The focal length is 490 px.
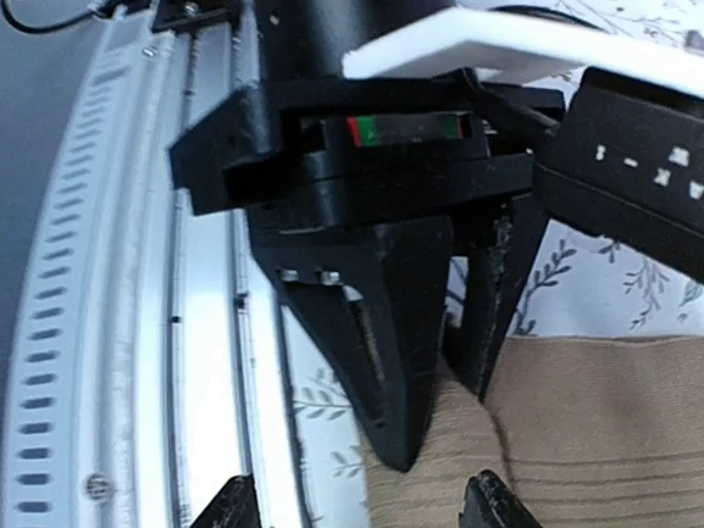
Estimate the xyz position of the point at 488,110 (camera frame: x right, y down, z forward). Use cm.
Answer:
(3.0, -3.3, 10.0)

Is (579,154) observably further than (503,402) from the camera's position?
No

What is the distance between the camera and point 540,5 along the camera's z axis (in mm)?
295

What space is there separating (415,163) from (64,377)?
6.79 inches

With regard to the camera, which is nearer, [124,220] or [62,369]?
[62,369]

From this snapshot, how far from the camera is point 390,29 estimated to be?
4.03 inches

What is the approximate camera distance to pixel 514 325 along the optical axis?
17.5 cm

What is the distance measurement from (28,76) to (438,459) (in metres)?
0.41

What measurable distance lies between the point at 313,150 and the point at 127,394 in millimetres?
139

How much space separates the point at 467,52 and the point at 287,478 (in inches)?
5.50

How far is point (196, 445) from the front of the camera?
0.16 m

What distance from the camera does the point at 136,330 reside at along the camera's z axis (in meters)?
0.19

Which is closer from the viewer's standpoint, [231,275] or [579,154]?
[579,154]

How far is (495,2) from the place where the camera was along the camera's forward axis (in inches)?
11.81

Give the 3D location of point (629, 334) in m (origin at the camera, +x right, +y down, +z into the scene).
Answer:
(0.107, 0.028, 0.167)

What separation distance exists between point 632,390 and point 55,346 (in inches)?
9.15

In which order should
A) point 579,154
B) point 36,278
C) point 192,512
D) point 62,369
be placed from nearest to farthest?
point 579,154
point 192,512
point 62,369
point 36,278

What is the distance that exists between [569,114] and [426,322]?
0.191 feet

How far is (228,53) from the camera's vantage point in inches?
11.44

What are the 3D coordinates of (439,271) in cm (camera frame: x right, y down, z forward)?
(1.9, 0.2, 10.4)

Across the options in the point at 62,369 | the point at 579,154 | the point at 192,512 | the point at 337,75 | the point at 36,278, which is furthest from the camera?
the point at 36,278

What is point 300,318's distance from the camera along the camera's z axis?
5.51 inches

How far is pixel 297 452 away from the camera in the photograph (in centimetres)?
15.9
